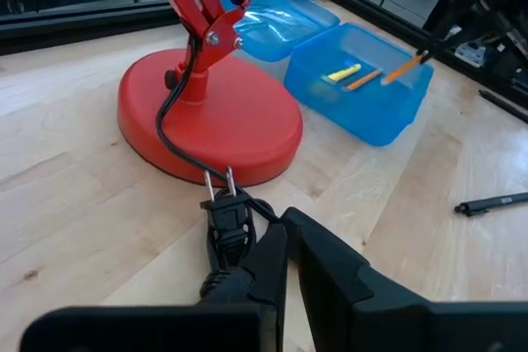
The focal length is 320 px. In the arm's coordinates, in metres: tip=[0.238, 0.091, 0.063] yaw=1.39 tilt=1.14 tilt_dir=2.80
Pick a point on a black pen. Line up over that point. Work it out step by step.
Black pen: pixel (472, 208)
Going straight down, the gripper lands at: (229, 316)
Offset right in the picture ≈ 0.218 m
Offset up in the picture ≈ 0.117 m
Picture right, in the arm's axes = (cos(yaw), sin(yaw)) = (cos(1.39), sin(1.39)) = (0.180, 0.984)
Picture up, in the arm's axes = (-sin(yaw), cos(yaw)) = (-0.984, 0.180)
Move = offset right × picture right + offset up × picture up = 0.218 × (0.180, 0.984) + 0.117 × (-0.984, 0.180) = (-0.076, 0.236) m
Target = tip + move = (0.238, 0.091) + (-0.076, 0.236) = (0.162, 0.327) m
Distance to move = √((-0.076)² + 0.236²) = 0.248 m
Lined up already (within 0.02 m)? 0.248 ≥ 0.02, so no
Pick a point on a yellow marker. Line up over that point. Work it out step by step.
Yellow marker: pixel (344, 73)
Going straight down, the gripper lands at: (229, 316)
Offset right in the picture ≈ 0.124 m
Offset up in the picture ≈ 0.305 m
Picture right, in the arm's axes = (cos(yaw), sin(yaw)) = (cos(1.39), sin(1.39)) = (0.180, 0.984)
Picture up, in the arm's axes = (-sin(yaw), cos(yaw)) = (-0.984, 0.180)
Move = offset right × picture right + offset up × picture up = 0.124 × (0.180, 0.984) + 0.305 × (-0.984, 0.180) = (-0.278, 0.177) m
Target = tip + move = (0.238, 0.091) + (-0.278, 0.177) = (-0.040, 0.268) m
Distance to move = √((-0.278)² + 0.177²) = 0.330 m
Lined up already (within 0.02 m)? 0.330 ≥ 0.02, so no
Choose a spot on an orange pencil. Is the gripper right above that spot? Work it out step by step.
Orange pencil: pixel (376, 72)
Going straight down, the gripper lands at: (229, 316)
Offset right in the picture ≈ 0.181 m
Offset up in the picture ≈ 0.340 m
Picture right, in the arm's axes = (cos(yaw), sin(yaw)) = (cos(1.39), sin(1.39)) = (0.180, 0.984)
Picture up, in the arm's axes = (-sin(yaw), cos(yaw)) = (-0.984, 0.180)
Move = offset right × picture right + offset up × picture up = 0.181 × (0.180, 0.984) + 0.340 × (-0.984, 0.180) = (-0.302, 0.239) m
Target = tip + move = (0.238, 0.091) + (-0.302, 0.239) = (-0.064, 0.330) m
Distance to move = √((-0.302)² + 0.239²) = 0.385 m
Lined up (within 0.02 m)? 0.385 ≥ 0.02, so no
